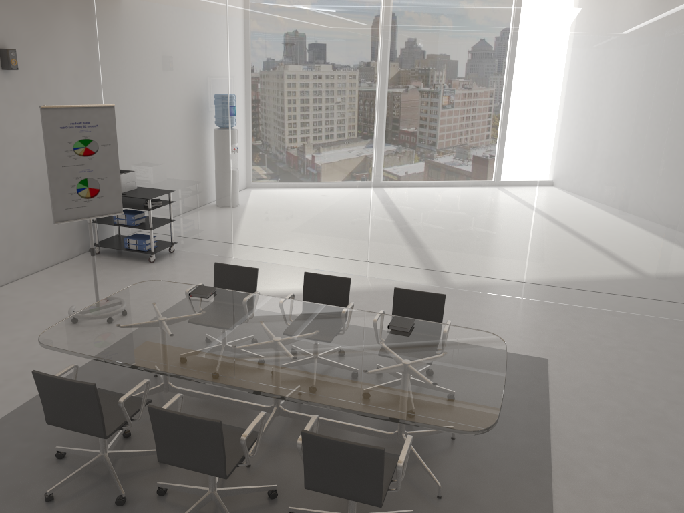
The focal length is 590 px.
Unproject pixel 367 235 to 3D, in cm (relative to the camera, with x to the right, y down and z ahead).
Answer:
(31, -26, 729)

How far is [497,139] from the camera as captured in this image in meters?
6.51

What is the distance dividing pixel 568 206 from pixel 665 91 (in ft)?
4.75

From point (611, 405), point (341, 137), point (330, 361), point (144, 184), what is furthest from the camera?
point (144, 184)

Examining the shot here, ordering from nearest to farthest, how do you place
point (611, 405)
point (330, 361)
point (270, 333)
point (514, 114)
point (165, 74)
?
point (330, 361) < point (270, 333) < point (611, 405) < point (514, 114) < point (165, 74)

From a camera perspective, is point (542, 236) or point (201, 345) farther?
point (542, 236)

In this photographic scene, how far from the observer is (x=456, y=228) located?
6.93m

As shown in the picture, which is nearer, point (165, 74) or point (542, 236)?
point (542, 236)

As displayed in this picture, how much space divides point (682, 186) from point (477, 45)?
2.57 meters

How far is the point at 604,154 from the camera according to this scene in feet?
20.4

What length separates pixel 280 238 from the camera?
7662 millimetres

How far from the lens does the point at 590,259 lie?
21.6ft

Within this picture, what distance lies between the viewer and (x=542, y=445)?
4.20 m

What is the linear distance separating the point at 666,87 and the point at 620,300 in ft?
7.51

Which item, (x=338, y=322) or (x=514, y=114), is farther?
(x=514, y=114)

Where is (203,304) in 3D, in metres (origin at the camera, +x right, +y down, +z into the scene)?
(-1.07, 0.37, 4.57)

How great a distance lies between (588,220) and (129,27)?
601 centimetres

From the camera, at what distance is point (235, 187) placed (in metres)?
7.65

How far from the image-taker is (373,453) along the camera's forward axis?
282 cm

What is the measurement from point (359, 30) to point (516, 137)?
211 cm

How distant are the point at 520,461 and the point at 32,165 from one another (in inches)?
241

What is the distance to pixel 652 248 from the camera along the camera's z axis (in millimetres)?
6346

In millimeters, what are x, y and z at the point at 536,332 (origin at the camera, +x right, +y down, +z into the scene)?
(1983, 772, 6034)
